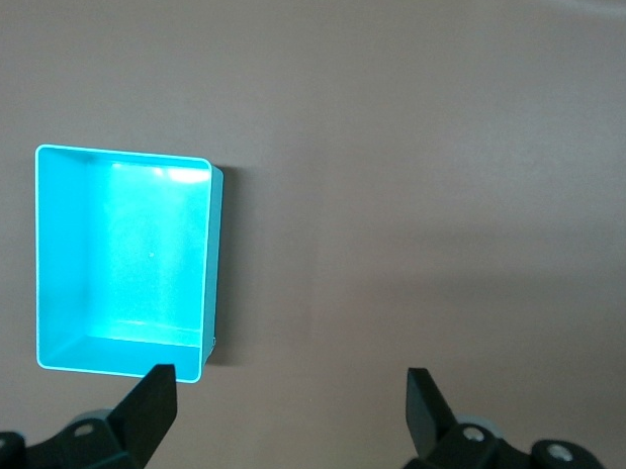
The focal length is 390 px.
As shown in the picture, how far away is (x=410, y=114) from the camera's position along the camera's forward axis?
612 mm

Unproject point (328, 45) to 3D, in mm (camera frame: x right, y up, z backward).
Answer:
(23, 289, -603)

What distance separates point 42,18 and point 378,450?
88.9cm

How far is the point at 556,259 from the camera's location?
632 mm

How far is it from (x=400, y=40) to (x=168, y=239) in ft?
1.579

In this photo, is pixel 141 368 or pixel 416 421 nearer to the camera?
pixel 416 421

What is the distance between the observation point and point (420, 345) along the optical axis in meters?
0.653

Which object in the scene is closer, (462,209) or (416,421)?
(416,421)

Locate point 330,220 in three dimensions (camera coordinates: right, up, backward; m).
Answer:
(0.028, 0.022, -0.633)

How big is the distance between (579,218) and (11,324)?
37.90 inches

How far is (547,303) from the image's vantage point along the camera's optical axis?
0.641 metres

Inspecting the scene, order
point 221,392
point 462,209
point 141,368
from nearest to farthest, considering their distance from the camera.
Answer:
point 141,368
point 462,209
point 221,392

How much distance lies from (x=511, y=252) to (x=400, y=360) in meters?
0.255

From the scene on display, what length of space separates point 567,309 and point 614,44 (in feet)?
1.373

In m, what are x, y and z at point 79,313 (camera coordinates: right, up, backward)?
(-0.385, -0.131, -0.642)

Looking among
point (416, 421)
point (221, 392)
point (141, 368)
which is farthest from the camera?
point (221, 392)

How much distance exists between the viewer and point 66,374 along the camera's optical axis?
2.203ft

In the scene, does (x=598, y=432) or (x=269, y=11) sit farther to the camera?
(x=598, y=432)

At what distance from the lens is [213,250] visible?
59.6 cm

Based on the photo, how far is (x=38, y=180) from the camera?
53.8cm

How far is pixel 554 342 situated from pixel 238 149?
614 millimetres

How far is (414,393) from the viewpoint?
0.455 ft

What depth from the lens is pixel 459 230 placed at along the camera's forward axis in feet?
2.069
